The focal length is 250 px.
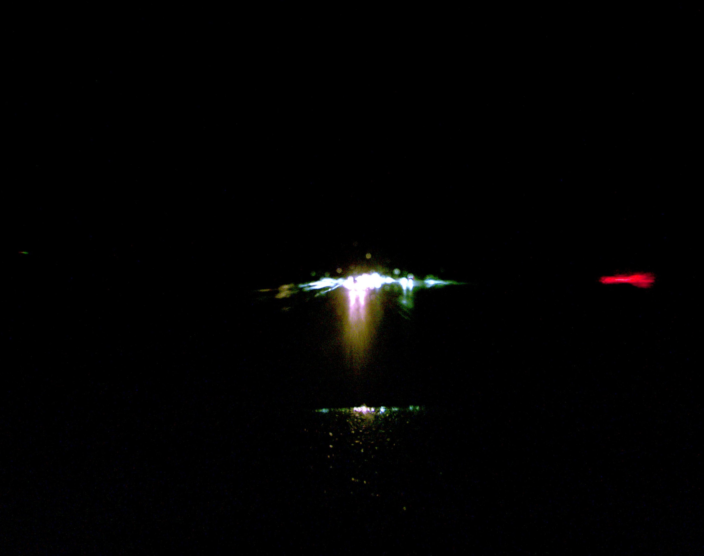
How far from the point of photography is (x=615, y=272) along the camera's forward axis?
2559cm

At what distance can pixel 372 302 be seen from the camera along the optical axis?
16901 millimetres

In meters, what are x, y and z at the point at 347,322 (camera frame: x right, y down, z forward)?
(-0.23, 1.59, 9.32)

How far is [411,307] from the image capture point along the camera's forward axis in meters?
13.3

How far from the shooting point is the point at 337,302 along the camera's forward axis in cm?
1741

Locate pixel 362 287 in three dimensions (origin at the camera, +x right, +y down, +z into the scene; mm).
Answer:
(1271, 972, 36242)

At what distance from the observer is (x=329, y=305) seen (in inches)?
618

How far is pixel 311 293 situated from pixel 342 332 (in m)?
18.2

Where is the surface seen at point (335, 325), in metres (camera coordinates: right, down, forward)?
(-0.65, 1.61, 8.82)

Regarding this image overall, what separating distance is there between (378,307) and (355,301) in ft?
12.2

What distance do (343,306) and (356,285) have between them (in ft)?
63.6

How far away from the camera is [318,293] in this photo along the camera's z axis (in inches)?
1216

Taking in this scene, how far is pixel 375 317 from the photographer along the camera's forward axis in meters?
10.4

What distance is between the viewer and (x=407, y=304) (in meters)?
14.7

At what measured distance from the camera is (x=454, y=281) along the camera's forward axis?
3643 cm
